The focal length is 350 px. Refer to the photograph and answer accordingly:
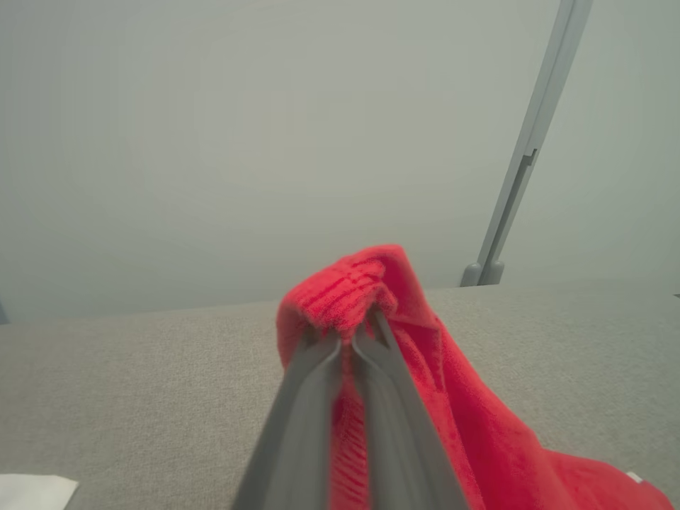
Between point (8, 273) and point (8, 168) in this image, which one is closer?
point (8, 168)

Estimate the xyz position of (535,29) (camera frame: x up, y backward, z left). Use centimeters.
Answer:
(37.8, -57.0, -32.5)

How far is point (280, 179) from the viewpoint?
0.589 meters

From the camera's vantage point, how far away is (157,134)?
51.3 centimetres

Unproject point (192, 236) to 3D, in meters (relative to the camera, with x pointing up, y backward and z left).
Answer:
(0.032, -0.599, 0.251)

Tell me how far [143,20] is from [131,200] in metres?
0.248

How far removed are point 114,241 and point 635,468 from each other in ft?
2.277

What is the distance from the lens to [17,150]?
47.8 centimetres

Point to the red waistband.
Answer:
(353, 291)

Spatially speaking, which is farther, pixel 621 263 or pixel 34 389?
pixel 621 263

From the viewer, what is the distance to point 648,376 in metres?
0.311

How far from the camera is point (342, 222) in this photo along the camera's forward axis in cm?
65.7

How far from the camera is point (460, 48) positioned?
558 mm

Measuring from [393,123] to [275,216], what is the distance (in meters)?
0.256

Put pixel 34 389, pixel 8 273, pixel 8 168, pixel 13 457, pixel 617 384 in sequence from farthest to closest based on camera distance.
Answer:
pixel 8 273 > pixel 8 168 > pixel 617 384 > pixel 34 389 > pixel 13 457

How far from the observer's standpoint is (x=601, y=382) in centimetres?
29.7

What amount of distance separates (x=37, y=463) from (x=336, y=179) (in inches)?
20.39

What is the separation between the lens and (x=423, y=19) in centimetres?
52.5
